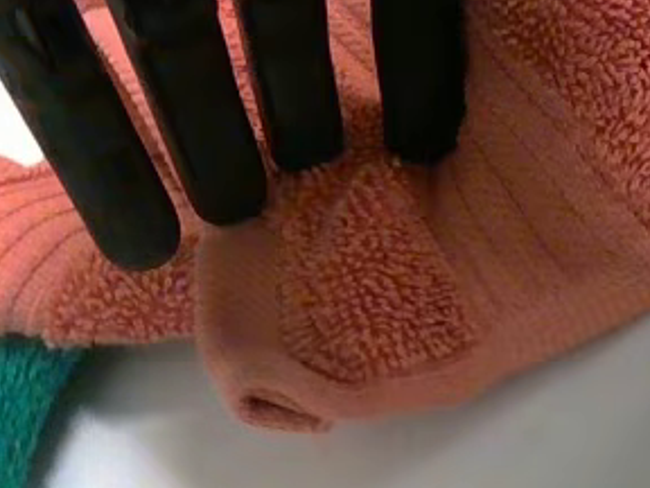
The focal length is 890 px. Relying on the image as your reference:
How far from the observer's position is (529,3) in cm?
12.4

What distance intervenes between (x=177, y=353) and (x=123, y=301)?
0.03 meters

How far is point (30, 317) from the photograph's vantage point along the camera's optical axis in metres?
0.16

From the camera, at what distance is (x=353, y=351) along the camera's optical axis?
126 millimetres

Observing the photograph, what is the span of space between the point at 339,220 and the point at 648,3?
5.3cm

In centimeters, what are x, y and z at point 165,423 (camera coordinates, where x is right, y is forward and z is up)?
(-2.9, 16.5, -3.3)

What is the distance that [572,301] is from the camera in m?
0.12

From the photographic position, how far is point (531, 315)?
0.12 meters

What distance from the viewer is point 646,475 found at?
0.329 ft

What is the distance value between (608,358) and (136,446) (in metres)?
0.09

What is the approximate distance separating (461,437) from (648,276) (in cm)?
3.4

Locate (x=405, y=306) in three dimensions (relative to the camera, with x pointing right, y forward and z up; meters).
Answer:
(0.012, 0.126, -0.009)

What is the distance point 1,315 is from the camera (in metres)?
0.17

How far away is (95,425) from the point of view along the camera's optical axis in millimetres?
177

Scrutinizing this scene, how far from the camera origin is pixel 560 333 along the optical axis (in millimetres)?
121

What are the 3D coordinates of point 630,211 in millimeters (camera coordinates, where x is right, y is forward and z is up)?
(42, 120, 5)
